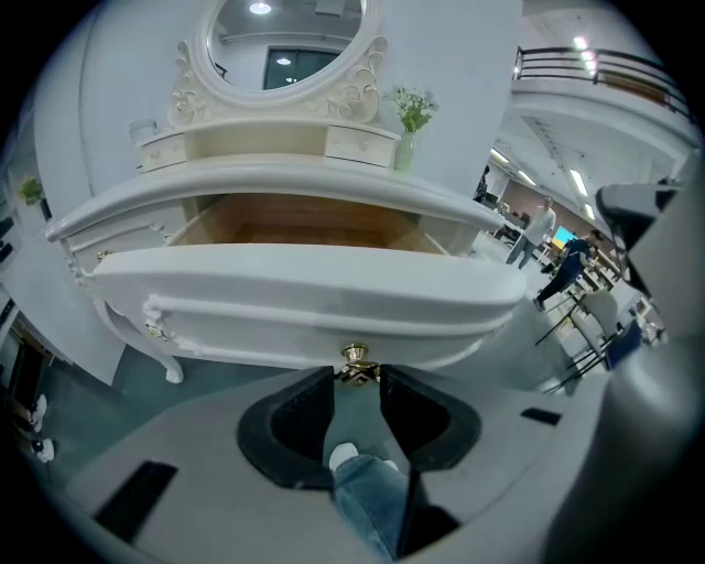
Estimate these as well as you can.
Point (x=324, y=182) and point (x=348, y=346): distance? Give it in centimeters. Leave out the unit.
14.6

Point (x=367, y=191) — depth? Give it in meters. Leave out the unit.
0.153

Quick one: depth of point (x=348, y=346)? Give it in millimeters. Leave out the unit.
104

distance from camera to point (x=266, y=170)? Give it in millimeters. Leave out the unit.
129

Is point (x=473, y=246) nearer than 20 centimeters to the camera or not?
nope

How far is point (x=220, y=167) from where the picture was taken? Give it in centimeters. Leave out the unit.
11.9

